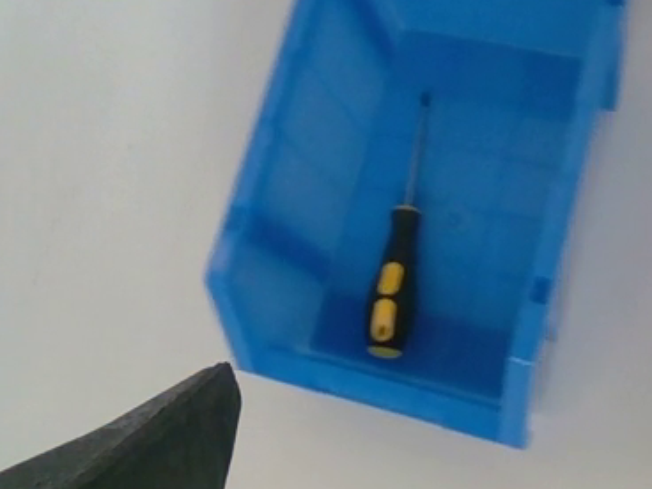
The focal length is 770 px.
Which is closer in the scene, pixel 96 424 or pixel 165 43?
pixel 96 424

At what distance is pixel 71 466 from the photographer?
0.099 m

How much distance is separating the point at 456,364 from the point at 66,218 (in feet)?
0.893

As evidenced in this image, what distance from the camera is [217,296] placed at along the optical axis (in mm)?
358

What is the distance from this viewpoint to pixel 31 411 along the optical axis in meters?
0.500

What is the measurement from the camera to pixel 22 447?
49.6 cm

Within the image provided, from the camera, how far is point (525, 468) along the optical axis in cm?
39.0

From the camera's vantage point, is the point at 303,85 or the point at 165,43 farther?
the point at 165,43

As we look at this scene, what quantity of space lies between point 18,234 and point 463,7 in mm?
318

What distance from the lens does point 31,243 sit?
53.1 cm

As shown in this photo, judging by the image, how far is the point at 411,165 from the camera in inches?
17.80

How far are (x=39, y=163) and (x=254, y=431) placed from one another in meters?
0.235

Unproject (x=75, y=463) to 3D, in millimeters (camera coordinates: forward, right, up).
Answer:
(100, -31, -28)

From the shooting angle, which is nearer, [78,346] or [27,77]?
[78,346]

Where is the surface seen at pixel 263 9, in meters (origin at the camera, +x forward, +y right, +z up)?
(0.516, -0.037, 0.150)

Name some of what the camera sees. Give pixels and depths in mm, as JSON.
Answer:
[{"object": "bin", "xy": [296, 194], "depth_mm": 397}, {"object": "screwdriver", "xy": [392, 282], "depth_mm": 414}]

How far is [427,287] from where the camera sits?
1.416 ft

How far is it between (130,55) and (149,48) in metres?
0.014
